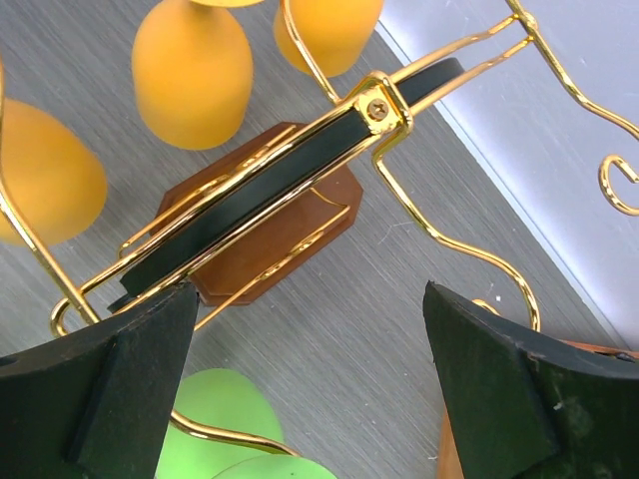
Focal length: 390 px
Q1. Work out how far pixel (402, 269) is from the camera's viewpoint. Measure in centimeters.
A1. 46.4cm or so.

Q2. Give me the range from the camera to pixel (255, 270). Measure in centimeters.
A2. Looks like 39.6cm.

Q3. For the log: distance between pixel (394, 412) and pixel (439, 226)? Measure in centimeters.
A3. That's roughly 22.7cm.

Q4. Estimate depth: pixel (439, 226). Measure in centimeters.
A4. Close to 48.7cm.

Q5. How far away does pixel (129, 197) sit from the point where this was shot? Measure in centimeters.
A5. I'd estimate 38.0cm.

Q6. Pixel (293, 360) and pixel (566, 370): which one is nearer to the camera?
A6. Looks like pixel (566, 370).

